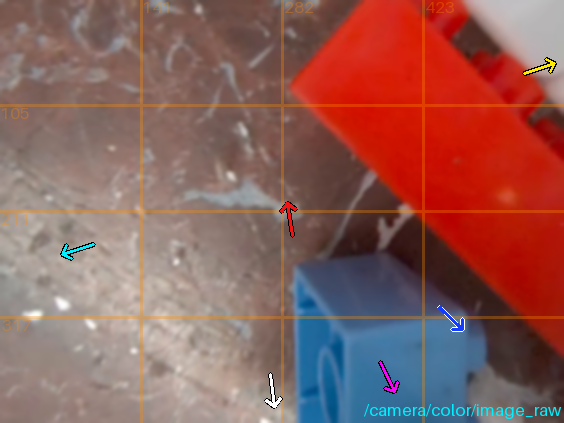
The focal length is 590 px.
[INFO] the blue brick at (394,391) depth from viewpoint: 8.6 centimeters
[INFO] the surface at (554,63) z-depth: 7.2 centimeters
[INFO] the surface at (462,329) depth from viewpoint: 8.6 centimeters
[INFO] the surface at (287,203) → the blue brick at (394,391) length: 4.2 centimeters
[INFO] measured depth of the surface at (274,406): 12.7 centimeters
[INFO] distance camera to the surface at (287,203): 11.6 centimeters
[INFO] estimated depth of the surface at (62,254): 12.4 centimeters
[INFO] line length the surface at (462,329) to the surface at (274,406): 5.3 centimeters
